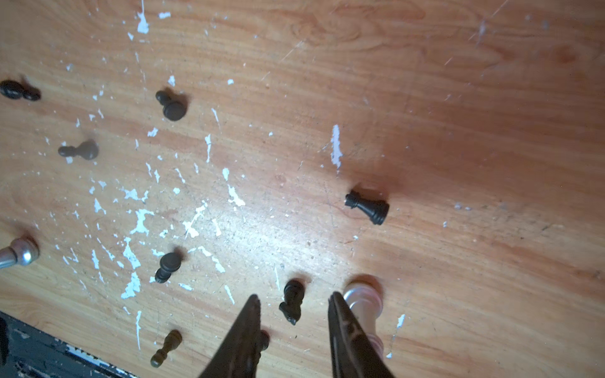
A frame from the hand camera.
> From the camera, how far is the surface at (96, 221)?
21.5 cm
> What's the extra depth of the surface at (58, 324) beyond the surface at (479, 179)?
11.9 cm
> Is the surface at (471, 214) out past 8 cm from the camera? True or false?
true
> How far back from the lens is the surface at (94, 258)?
22.6 cm
> From this vantage point, how far off is the surface at (543, 143)?
13.0 cm
